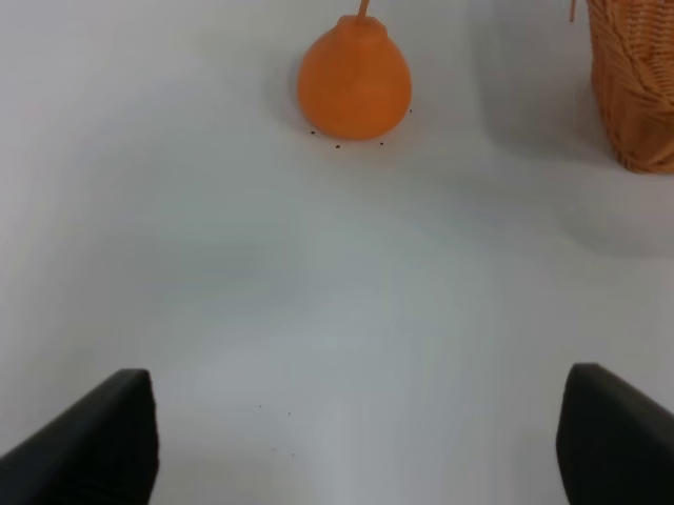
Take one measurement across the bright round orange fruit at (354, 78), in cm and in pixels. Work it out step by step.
Physical size ≈ 8.3 cm
Endpoints: (302, 112), (400, 50)
Size in pixels = √((400 − 302)² + (112 − 50)²) = 116 px
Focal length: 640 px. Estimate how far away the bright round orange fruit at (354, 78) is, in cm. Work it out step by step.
Depth = focal length × physical size ÷ size in pixels = 640 × 8.3 ÷ 116 = 45.8 cm
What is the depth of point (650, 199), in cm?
46.5
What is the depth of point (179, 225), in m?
0.442
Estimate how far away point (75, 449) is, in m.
0.090
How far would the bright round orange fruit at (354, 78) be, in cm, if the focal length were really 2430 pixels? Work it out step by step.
Depth = focal length × physical size ÷ size in pixels = 2430 × 8.3 ÷ 116 = 173.9 cm
